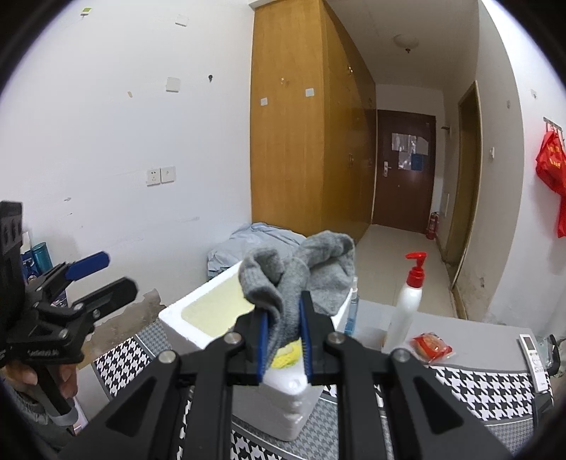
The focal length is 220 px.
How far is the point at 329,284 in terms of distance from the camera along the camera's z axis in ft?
0.41

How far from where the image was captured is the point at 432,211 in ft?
9.81

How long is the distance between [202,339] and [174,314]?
5.5 centimetres

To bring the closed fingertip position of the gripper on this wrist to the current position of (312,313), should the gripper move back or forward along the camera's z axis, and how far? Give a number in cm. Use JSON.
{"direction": "back", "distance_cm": 3.3}

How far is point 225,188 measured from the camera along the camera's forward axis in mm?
1409

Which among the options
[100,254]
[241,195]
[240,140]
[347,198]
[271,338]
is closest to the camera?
[271,338]

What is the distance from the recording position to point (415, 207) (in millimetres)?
3142

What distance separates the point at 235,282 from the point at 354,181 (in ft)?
6.86

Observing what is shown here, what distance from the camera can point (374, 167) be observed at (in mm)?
3307

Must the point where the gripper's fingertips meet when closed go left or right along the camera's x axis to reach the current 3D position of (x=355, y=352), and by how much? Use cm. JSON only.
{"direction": "right", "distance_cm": 2.5}

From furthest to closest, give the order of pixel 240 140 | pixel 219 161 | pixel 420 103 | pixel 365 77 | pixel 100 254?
pixel 420 103 → pixel 365 77 → pixel 240 140 → pixel 219 161 → pixel 100 254

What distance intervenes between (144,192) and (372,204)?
3.46 metres

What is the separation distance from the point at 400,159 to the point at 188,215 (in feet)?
10.94

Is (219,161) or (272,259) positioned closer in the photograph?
(272,259)

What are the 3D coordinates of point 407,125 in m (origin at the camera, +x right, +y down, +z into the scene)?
(2.039, -1.898, 2.774)

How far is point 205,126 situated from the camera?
112.8cm

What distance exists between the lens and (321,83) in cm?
109.5

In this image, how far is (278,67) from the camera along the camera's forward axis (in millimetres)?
1180

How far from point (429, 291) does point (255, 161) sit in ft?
6.35

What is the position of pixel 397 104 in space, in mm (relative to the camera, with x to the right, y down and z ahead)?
(1910, -2283, 2722)

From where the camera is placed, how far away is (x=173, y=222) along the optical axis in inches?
43.87

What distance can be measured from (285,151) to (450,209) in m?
2.31

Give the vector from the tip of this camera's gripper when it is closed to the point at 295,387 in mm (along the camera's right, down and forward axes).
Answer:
(8, 75, 8)

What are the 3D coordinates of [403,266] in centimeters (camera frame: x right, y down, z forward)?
(135.1, 29.3, 217.7)

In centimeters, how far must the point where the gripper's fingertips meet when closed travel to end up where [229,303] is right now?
16.9

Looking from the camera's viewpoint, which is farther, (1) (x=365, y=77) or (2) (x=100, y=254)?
(1) (x=365, y=77)

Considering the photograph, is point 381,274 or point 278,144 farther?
point 381,274
